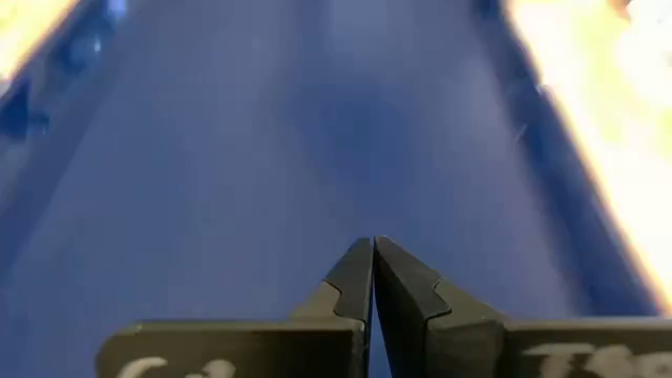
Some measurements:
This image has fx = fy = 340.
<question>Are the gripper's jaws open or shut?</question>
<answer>The jaws are shut, or very nearly so, with their tips together.</answer>
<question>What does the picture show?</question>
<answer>A dark gripper with white markings is pointed at a blurred, plain blue surface with raised-looking edges and bright areas beyond it.</answer>
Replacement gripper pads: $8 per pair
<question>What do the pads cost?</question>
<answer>$8 per pair</answer>
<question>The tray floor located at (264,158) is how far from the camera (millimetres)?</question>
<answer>About 204 mm</answer>
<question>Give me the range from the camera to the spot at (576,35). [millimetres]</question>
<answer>About 297 mm</answer>
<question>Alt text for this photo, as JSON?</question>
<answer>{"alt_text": "Dark gripper jaws above a blurry blue surface with bright areas at the upper corners"}</answer>
